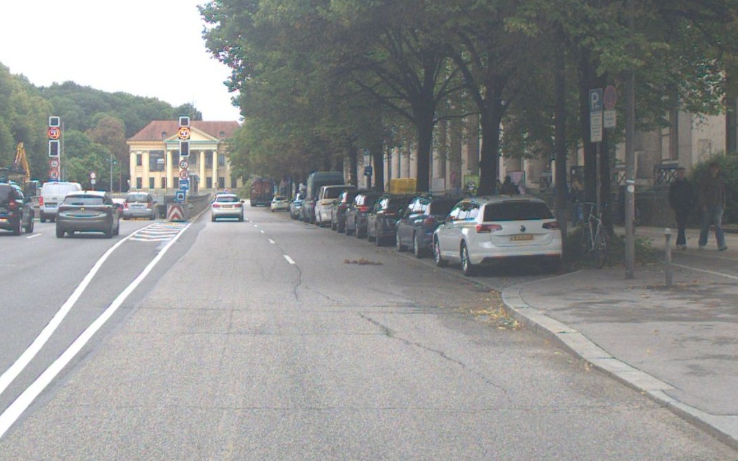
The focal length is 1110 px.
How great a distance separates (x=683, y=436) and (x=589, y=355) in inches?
137

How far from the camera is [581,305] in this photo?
46.6ft

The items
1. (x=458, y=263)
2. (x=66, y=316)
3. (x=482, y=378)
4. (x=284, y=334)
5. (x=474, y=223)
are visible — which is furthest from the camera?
(x=458, y=263)

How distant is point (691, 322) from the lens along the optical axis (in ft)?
40.1

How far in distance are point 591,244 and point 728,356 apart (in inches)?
460

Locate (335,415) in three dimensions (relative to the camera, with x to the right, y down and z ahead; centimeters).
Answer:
(-23, 121, 771)

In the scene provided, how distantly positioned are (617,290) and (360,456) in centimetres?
1034

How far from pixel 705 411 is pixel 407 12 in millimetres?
14386

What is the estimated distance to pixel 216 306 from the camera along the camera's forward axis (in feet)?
48.0

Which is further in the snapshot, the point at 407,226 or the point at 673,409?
the point at 407,226

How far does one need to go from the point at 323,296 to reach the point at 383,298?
88 cm

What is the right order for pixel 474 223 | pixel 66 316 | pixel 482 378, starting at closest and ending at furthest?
pixel 482 378 < pixel 66 316 < pixel 474 223

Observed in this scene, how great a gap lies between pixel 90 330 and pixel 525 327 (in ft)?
16.1

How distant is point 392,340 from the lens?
459 inches

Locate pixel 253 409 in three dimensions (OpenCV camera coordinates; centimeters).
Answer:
(-82, 120, 783)

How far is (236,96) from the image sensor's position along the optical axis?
41654mm

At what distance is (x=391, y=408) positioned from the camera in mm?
8003

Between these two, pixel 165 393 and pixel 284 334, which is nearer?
pixel 165 393

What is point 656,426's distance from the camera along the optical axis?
7625 millimetres

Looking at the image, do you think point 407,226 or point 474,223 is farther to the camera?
point 407,226

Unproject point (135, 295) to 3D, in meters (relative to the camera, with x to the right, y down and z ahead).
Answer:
(-3.38, 0.90, 15.95)

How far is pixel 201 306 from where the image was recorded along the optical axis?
47.8 ft

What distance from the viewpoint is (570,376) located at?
9.49 m
